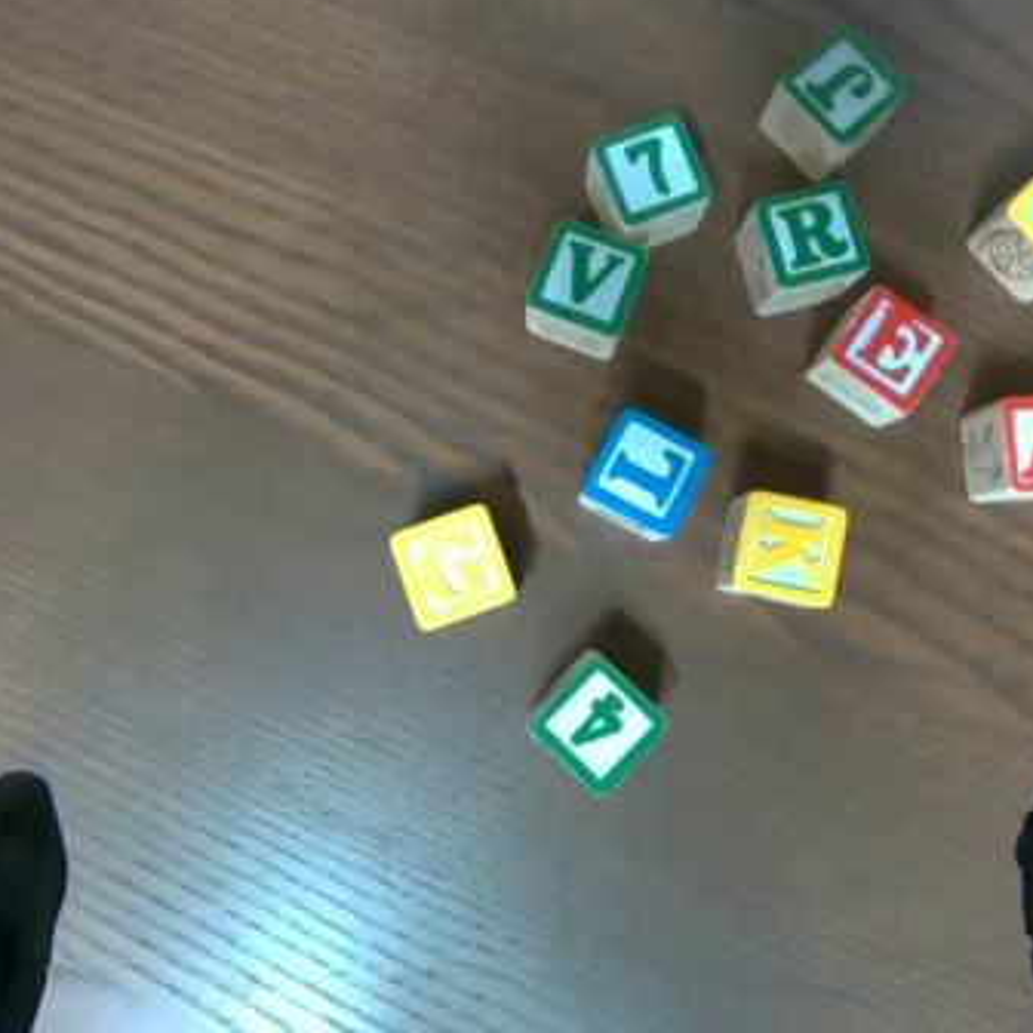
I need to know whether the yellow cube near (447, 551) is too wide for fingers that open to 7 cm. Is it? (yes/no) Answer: No.
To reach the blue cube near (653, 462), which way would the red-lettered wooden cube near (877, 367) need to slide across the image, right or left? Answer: Left.
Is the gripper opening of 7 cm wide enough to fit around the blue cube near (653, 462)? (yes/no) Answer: Yes.
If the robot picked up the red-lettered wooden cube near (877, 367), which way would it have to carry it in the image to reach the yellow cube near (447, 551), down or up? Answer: Down.
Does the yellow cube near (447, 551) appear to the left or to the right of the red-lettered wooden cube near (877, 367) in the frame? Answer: Left.
